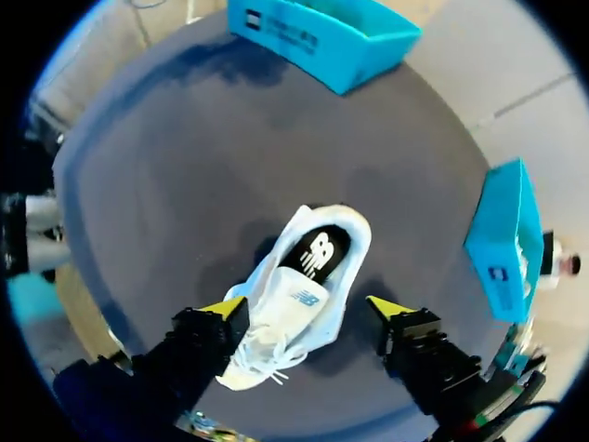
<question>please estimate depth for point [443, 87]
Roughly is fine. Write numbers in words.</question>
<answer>Thirty-four centimetres.</answer>
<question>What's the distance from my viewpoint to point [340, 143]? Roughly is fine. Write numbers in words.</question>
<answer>Thirty centimetres.</answer>
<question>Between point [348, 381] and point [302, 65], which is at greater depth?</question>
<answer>Point [302, 65].</answer>
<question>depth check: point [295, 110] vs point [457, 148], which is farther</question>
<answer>Point [457, 148].</answer>
